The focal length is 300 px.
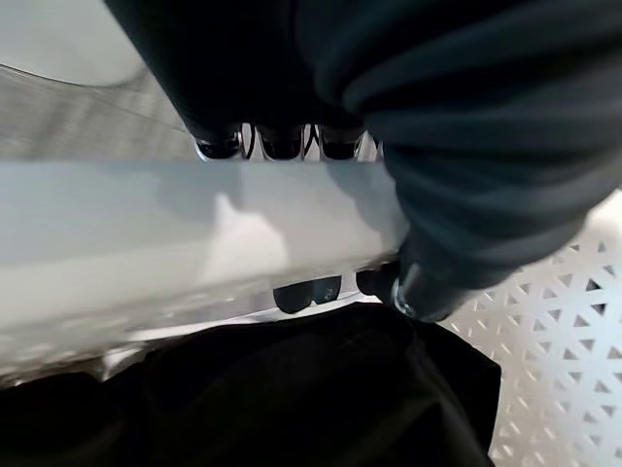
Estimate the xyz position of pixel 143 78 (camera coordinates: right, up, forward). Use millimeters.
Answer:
(-411, 411, 715)

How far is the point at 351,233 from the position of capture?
0.301 feet

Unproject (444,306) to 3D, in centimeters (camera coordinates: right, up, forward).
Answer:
(3.9, -1.7, 9.2)

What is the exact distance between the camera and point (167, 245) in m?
0.072

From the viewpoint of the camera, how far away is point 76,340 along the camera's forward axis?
8.8 centimetres

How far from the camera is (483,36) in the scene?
46 millimetres

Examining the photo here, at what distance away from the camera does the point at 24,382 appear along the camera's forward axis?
0.383ft

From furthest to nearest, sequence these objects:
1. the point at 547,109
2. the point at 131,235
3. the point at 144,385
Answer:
the point at 144,385 > the point at 131,235 > the point at 547,109

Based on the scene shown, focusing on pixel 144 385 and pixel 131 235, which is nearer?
pixel 131 235

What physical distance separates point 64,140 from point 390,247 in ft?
2.470

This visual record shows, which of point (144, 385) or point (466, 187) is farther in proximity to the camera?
point (144, 385)

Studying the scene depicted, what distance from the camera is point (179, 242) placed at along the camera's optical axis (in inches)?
2.87

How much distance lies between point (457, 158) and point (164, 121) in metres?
0.808

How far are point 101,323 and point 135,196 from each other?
0.118 ft

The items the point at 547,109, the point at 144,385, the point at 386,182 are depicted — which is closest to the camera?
the point at 547,109

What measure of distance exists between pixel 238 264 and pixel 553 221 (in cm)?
7.3

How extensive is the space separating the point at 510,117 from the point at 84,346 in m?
0.129

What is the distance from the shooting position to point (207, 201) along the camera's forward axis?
0.251ft

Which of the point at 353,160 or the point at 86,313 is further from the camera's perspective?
the point at 353,160

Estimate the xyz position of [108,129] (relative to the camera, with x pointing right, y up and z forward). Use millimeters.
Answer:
(-442, 259, 641)

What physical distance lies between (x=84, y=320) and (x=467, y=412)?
6.42 inches

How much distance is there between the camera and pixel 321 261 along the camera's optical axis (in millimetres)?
91

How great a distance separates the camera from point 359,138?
0.112 metres
